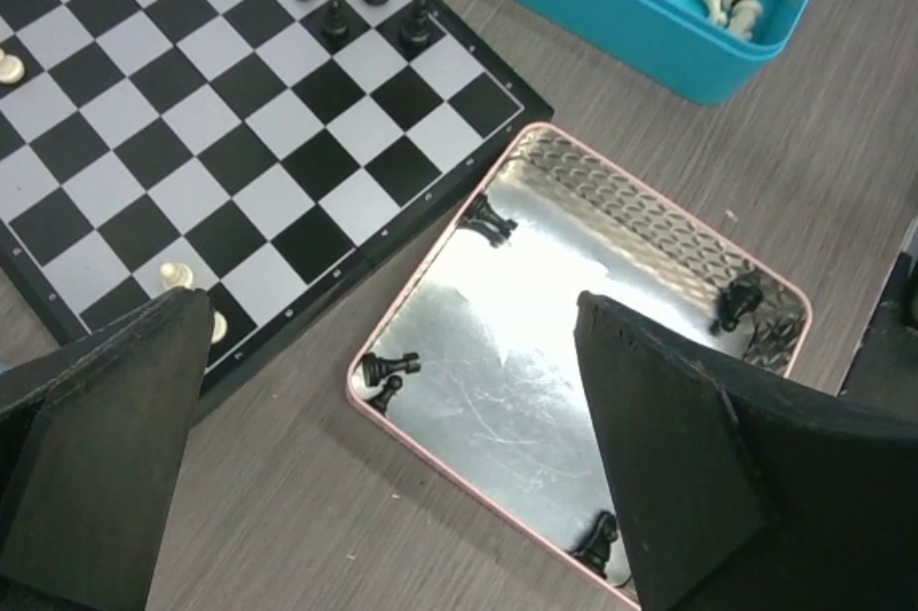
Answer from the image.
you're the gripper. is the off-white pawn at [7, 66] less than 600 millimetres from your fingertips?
Yes.

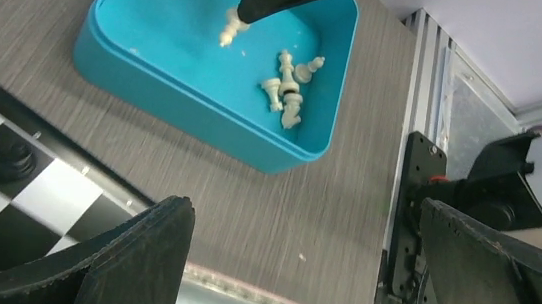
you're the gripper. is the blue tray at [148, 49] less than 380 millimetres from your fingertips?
Yes.

